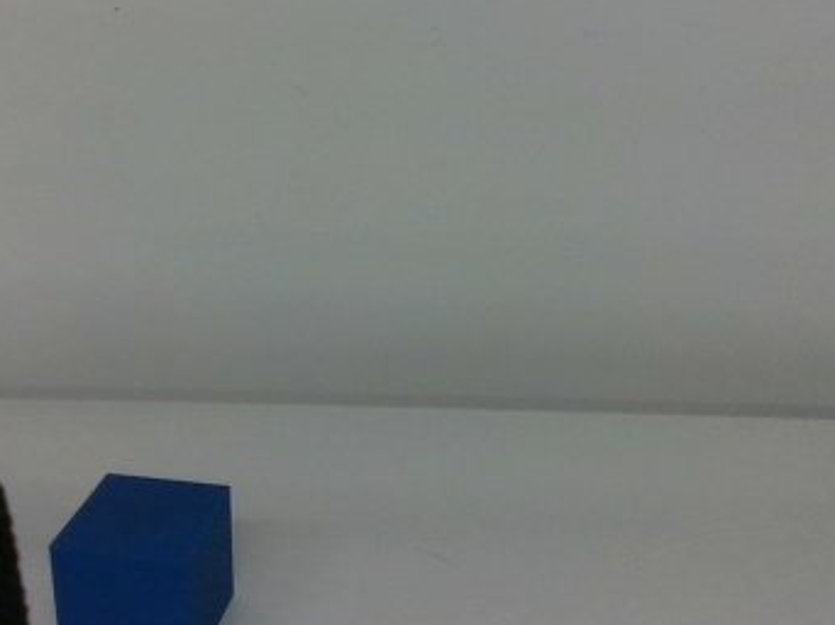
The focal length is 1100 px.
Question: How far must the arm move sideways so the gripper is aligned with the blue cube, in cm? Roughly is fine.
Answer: Left by 10 cm.

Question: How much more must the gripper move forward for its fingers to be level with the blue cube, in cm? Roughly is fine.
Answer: 25 cm.

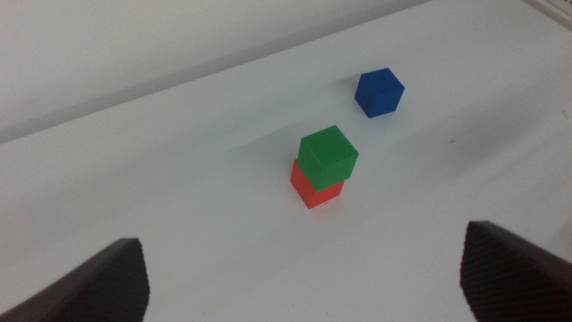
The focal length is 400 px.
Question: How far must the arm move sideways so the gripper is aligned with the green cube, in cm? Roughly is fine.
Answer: Right by 4 cm.

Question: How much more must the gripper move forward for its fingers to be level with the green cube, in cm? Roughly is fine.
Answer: 33 cm.

